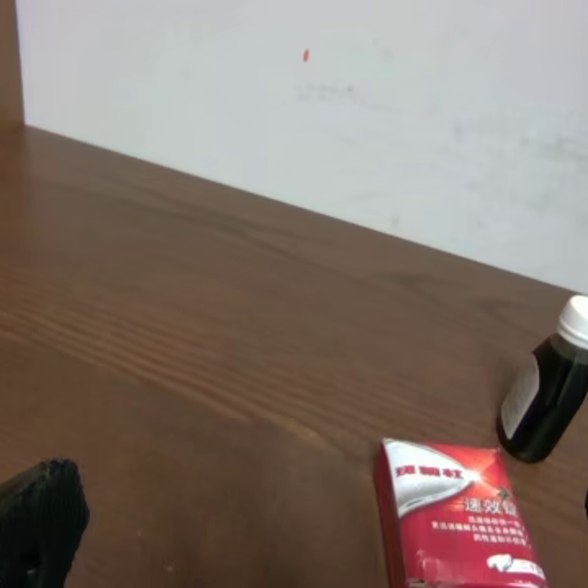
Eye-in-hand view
Query: Should the hand be moved left or right to match up with the dark bottle at (551, 386)?
Result: right
Query: Should the hand be moved left or right to match up with the small red carton at (456, 533)?
Result: right
Query: Should the hand be moved left or right to match up with the white cap at (587, 319)?
Result: right
Query: How far forward, along the gripper's axis, is the small red carton at (456, 533) from the tips of the jaws in millimeters? Just the number.
Result: 104
Query: In the gripper's frame of reference, is the small red carton at (456, 533) up or down from the jaws' axis, and how much in millimeters? Just the number. Count down as positive.
Result: +138
Query: How far does the TCP still need to travel forward to reach the level of the white cap at (587, 319) in millimeters? Just the number.
Result: 200
